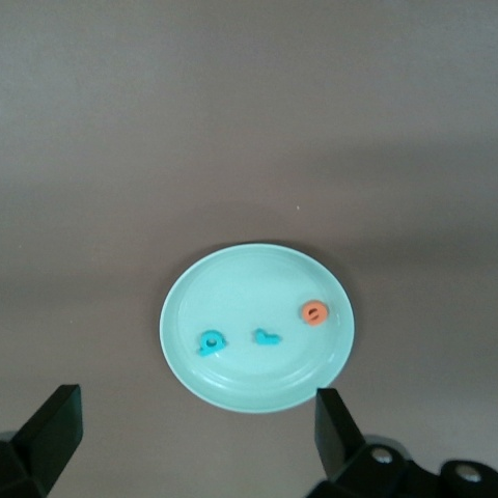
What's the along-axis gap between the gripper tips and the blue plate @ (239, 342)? Approx. 26.9 cm.
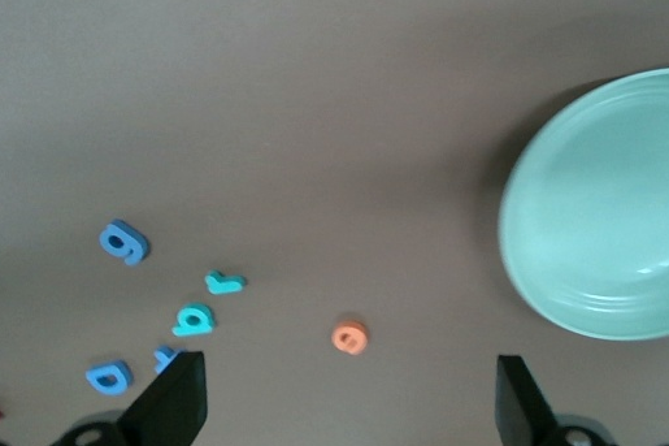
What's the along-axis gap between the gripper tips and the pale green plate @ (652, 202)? Approx. 18.7 cm.
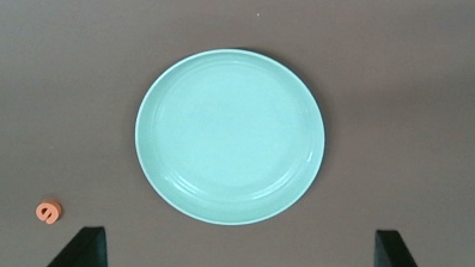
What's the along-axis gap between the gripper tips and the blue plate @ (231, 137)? Approx. 34.1 cm.
